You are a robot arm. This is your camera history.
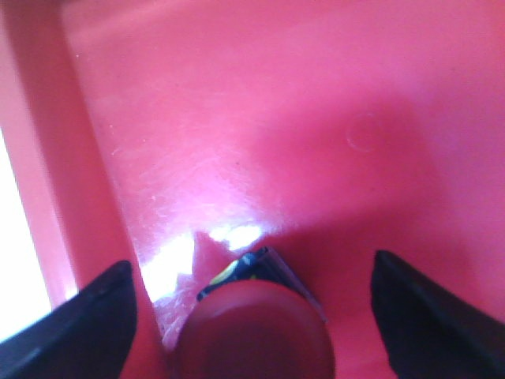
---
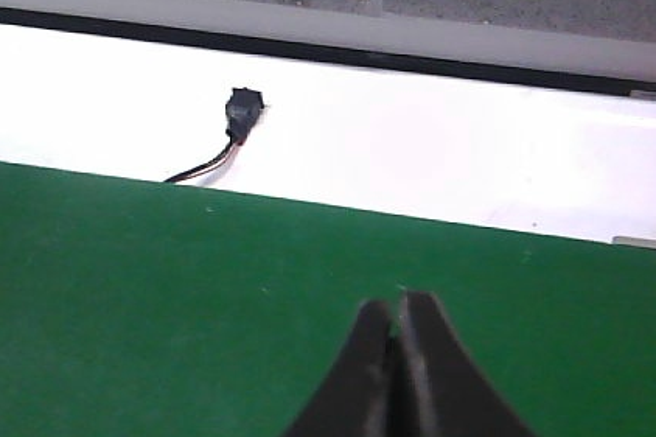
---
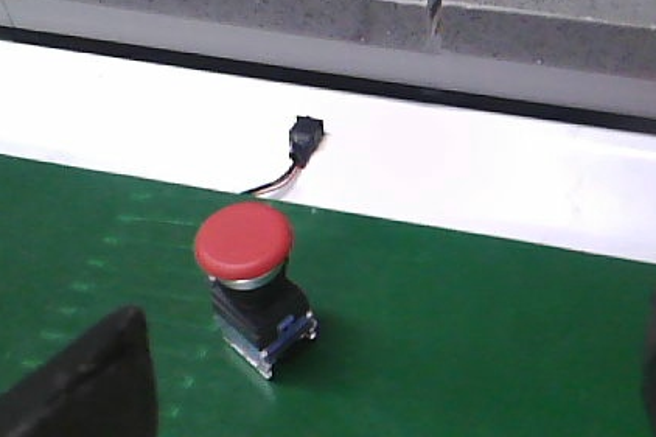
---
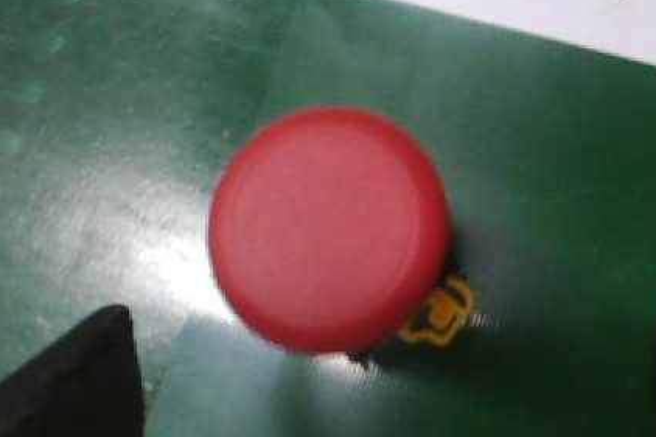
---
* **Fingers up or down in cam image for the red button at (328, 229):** up
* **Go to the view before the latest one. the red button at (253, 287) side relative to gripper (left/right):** left
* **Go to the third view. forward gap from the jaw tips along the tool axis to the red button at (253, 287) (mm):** 158
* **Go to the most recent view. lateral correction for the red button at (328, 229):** left
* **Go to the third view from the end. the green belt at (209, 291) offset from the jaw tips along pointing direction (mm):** 203
